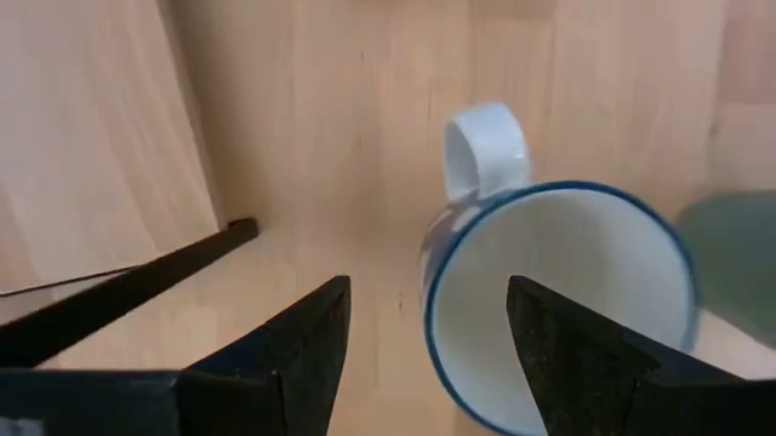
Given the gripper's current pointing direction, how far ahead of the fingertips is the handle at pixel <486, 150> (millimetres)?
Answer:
It's 25 millimetres.
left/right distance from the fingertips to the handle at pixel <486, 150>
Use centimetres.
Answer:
1.9 centimetres right, more or less.
